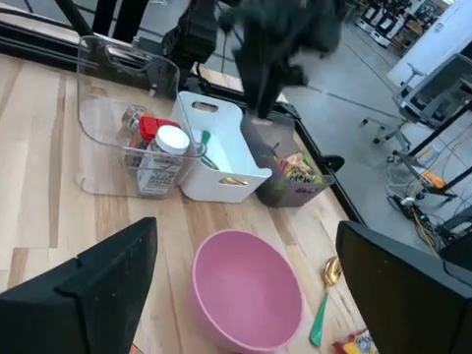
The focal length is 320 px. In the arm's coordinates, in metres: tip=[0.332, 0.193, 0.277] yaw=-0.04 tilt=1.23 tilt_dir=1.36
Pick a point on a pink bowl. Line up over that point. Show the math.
Pink bowl: pixel (246, 290)
Going straight down, the gripper lands: below the image
Gap right in the image ≈ 0.155 m
Gap up in the image ≈ 0.151 m
Image right, in the arm's axes = (cos(yaw), sin(yaw)) = (cos(-0.04), sin(-0.04)) = (0.999, -0.040)
Image up, in the arm's axes = (-sin(yaw), cos(yaw)) = (0.040, 0.999)
Move = gap right · image right + gap up · image up = 0.155 · (0.999, -0.040) + 0.151 · (0.040, 0.999) = (0.161, 0.145) m
Target = tip + move = (0.332, 0.193) + (0.161, 0.145) = (0.493, 0.338) m
Length of the move = √(0.161² + 0.145²) = 0.217 m
Lined up to begin with (within 0.02 m)? 0.217 ≥ 0.02, so no
